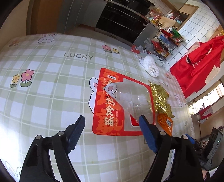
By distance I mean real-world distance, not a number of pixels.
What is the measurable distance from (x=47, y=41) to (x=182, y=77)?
3.816 ft

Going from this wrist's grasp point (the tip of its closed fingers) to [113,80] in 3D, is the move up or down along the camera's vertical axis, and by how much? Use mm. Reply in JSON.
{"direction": "up", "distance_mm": 59}

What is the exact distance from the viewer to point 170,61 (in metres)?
1.14

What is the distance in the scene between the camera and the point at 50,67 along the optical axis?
0.562 feet

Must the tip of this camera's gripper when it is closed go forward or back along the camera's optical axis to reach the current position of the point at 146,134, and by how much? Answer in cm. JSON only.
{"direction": "back", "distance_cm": 4.9}

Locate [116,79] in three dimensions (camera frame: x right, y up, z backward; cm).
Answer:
(1.1, 2.7, -17.3)

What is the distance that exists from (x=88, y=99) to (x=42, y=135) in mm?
122

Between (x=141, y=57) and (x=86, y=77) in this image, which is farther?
(x=141, y=57)

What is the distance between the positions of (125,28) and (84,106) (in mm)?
1879

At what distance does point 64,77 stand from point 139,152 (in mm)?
254

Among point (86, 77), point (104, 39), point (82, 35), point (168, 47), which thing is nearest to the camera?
point (86, 77)

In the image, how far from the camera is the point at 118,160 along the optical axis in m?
0.14

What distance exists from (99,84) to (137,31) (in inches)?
74.66

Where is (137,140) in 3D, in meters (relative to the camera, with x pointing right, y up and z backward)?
(0.064, -0.113, -0.176)

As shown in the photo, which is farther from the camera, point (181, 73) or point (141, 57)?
point (181, 73)

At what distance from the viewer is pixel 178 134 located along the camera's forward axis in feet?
0.85

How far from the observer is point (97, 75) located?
0.22 m

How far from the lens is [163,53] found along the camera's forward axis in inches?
46.26

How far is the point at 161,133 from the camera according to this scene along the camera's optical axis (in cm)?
6.6

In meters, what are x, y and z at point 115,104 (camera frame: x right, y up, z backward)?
(0.006, -0.020, -0.145)

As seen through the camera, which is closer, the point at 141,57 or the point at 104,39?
the point at 141,57

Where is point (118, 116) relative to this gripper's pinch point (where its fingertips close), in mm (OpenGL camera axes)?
(12, -3, -8)

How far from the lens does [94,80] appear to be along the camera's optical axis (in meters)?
0.21

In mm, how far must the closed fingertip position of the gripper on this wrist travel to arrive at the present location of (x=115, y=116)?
10

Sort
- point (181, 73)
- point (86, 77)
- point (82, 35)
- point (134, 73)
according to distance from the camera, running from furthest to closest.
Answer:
point (82, 35)
point (181, 73)
point (134, 73)
point (86, 77)

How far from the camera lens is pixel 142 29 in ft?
4.42

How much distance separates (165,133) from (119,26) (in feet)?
6.34
